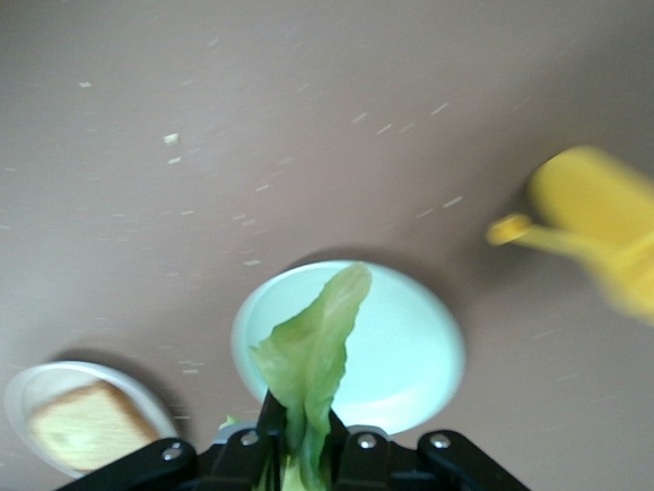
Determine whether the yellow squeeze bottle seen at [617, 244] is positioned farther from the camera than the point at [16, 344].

nope

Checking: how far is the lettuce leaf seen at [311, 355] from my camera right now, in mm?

about 139 millimetres

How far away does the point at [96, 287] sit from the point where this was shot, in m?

about 0.442 metres

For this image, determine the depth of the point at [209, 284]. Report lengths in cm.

about 41.5 centimetres

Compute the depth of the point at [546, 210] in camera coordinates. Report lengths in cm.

about 32.5 centimetres

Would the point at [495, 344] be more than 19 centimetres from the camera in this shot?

yep

